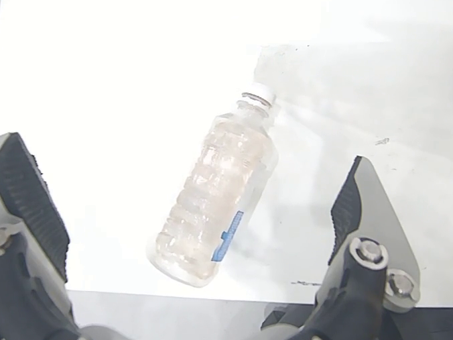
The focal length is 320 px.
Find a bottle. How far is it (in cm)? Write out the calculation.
Location: (222, 191)
Endpoints: (177, 279), (270, 90)
Span in pixels = sqrt((270 - 177)^2 + (279 - 90)^2) = 211 px
Actual span: about 17.8 cm
Distance = focal length * actual span / span in pixels = 320 * 17.8 / 211 = 27.0 cm
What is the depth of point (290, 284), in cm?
29.7
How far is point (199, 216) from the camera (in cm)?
26.2
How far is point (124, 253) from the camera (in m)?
0.33
